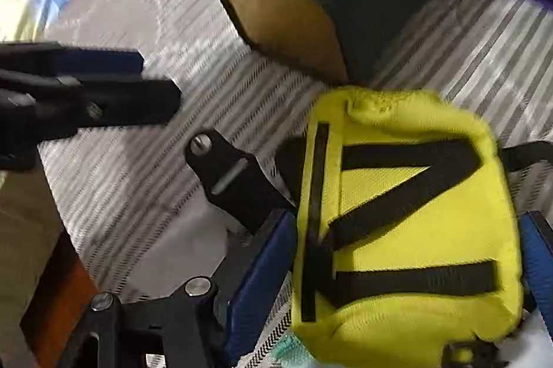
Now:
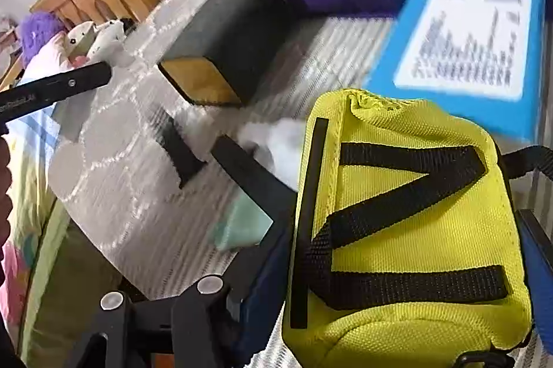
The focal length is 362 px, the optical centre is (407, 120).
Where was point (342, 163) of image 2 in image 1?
moved
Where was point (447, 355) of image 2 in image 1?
moved
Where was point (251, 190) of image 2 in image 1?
hidden
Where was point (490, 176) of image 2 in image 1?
moved
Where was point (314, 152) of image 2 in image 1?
moved
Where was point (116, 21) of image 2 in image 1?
out of view
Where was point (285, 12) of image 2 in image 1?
out of view
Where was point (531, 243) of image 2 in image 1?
on the gripper
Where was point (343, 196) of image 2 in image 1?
moved
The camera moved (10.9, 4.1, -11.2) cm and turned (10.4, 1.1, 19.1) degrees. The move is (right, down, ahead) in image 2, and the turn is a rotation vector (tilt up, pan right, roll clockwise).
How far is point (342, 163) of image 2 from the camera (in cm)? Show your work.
Same point in image 1: it moved, so can't triangulate
Estimated depth ~ 12.1 cm
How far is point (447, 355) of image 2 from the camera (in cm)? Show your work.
Same point in image 1: it moved, so can't triangulate
Estimated depth ~ 8.2 cm
